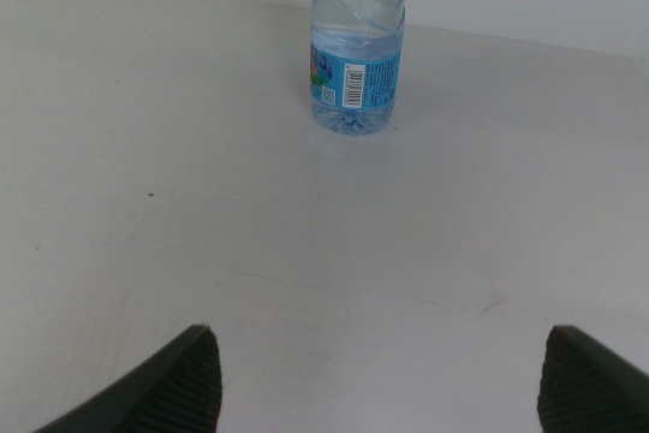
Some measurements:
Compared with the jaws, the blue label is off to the left.
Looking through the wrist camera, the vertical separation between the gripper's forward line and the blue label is 0.027 m up.
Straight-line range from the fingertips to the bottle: 0.288 m.
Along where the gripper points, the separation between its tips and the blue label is 0.279 m.
